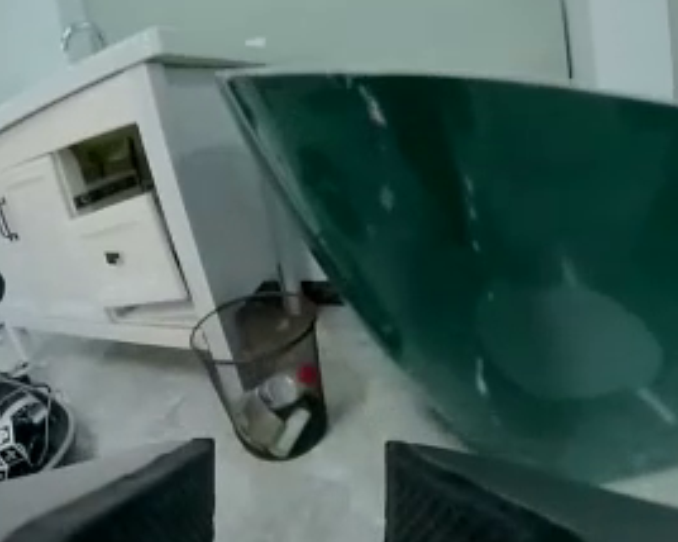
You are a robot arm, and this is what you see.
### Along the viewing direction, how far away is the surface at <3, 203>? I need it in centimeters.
The surface at <3, 203> appears at a camera distance of 77.8 cm.

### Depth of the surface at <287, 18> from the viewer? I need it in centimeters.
The surface at <287, 18> sits 99.8 cm from the camera.

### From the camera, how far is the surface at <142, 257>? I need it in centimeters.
From where the picture was taken, the surface at <142, 257> is about 70.2 cm away.

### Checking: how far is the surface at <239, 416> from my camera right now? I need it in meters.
Along the camera's viewing axis, the surface at <239, 416> is 0.662 m out.

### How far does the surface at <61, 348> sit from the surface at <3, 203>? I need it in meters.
As the crow flies, the surface at <3, 203> to the surface at <61, 348> is 0.611 m.

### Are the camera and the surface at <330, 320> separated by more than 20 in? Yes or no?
Yes

